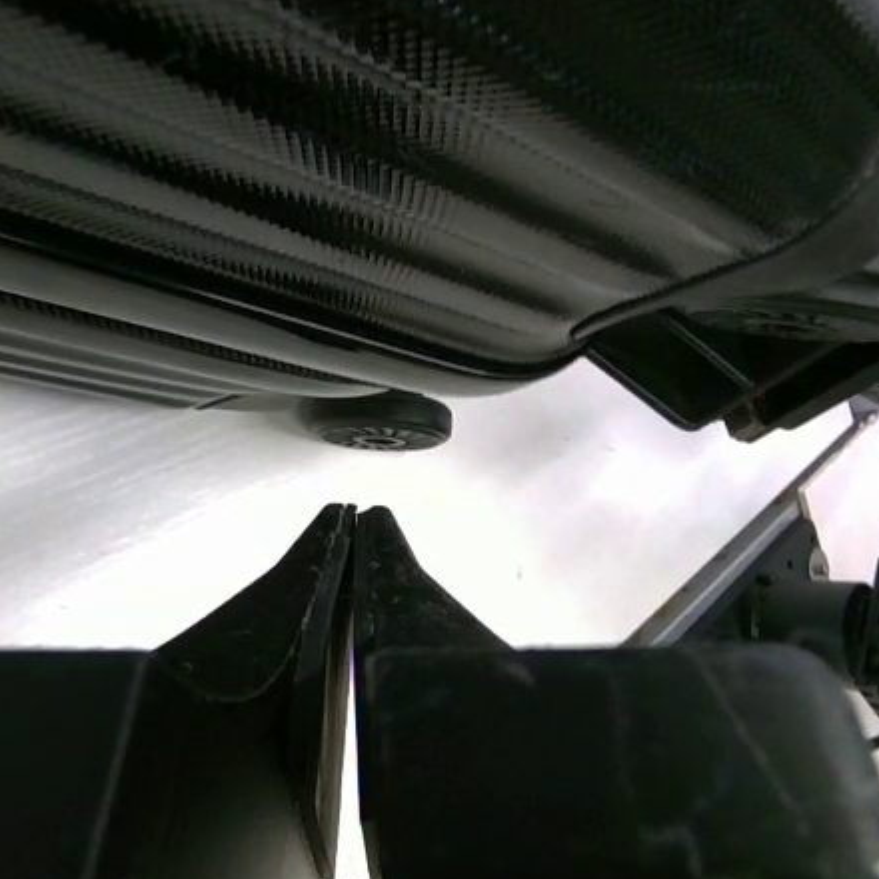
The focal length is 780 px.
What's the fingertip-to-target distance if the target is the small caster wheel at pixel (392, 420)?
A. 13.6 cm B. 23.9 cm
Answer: A
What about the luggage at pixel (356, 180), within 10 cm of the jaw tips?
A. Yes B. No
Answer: A
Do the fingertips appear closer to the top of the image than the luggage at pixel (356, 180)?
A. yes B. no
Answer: B
